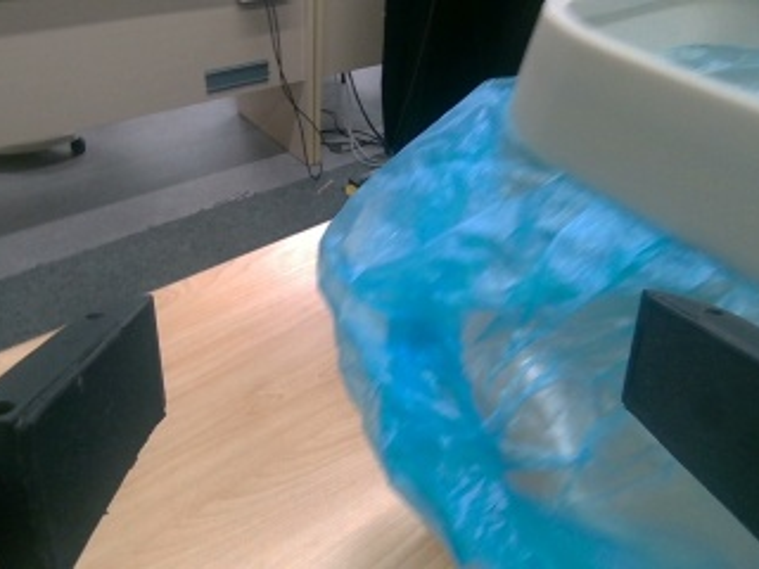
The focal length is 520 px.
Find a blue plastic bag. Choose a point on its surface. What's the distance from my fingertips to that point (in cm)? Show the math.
Where the fingertips would meet: pixel (384, 318), depth ≈ 11.4 cm
Blue plastic bag: pixel (487, 266), depth ≈ 13.9 cm
Ahead = object depth - fingertip depth = 13.9 - 11.4 = 2.5 cm
Right of the fingertips ≈ 3.0 cm
Down from the fingertips ≈ -1.2 cm
Distance = √(ahead² + right² + down²) = √(2.5² + 3.0² + (-1.2)²) = 4.1 cm
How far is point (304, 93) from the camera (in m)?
1.70
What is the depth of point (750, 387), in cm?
7.0
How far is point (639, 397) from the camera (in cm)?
9.3
